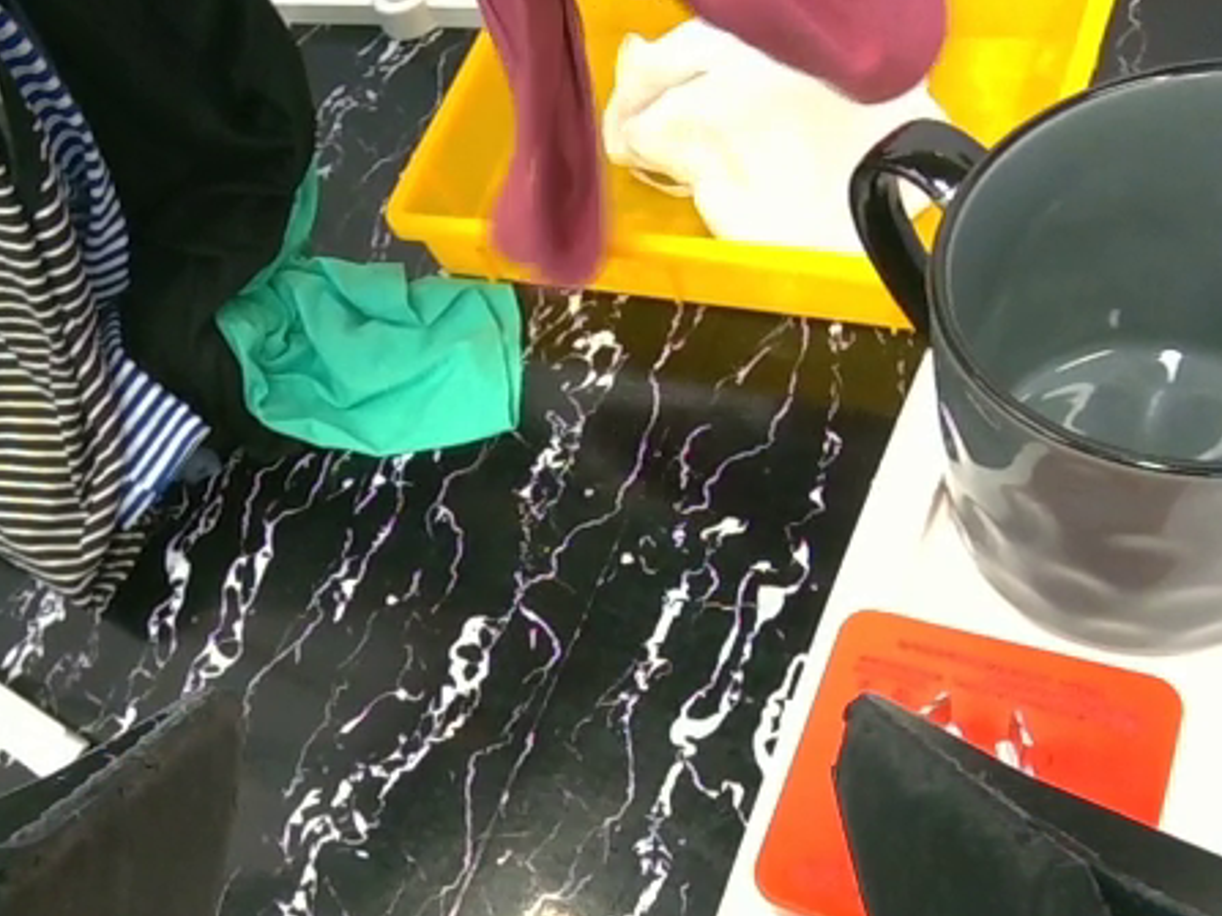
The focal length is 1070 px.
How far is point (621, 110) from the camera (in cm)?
67.3
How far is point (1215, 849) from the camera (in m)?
0.22
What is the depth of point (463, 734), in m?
0.56
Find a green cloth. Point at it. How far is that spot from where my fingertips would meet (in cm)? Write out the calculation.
Where the fingertips would meet: pixel (528, 720), depth ~ 14.9 cm
Green cloth: pixel (370, 362), depth ~ 65.6 cm
Forward = object depth - fingertip depth = 65.6 - 14.9 = 50.7 cm
Right of the fingertips ~ -10.3 cm
Down from the fingertips ~ -15.3 cm
Distance = sqrt(forward**2 + right**2 + down**2) = sqrt(50.7**2 + (-10.3)**2 + (-15.3)**2) = 54.0 cm
